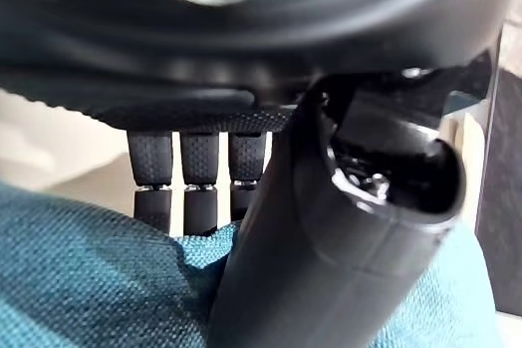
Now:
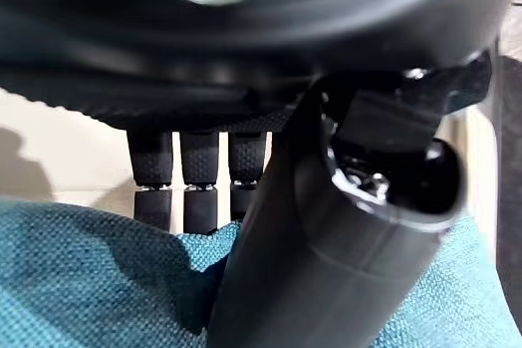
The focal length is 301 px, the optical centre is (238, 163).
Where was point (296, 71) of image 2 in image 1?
on the gripper
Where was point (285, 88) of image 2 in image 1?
on the gripper
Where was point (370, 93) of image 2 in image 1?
on the gripper
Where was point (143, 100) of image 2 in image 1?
on the gripper
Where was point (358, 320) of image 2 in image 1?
on the gripper
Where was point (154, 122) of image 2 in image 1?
on the gripper
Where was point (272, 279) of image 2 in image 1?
on the gripper
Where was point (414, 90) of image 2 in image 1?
on the gripper
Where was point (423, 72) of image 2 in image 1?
on the gripper
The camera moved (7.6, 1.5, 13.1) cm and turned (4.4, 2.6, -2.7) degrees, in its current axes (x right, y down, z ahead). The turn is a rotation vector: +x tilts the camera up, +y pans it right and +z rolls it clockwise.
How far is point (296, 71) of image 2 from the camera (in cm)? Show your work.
In image 1: it moves with the camera, so can't triangulate
Depth ≈ 6.4 cm
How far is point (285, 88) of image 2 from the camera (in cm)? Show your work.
In image 1: it moves with the camera, so can't triangulate
Depth ≈ 6.9 cm
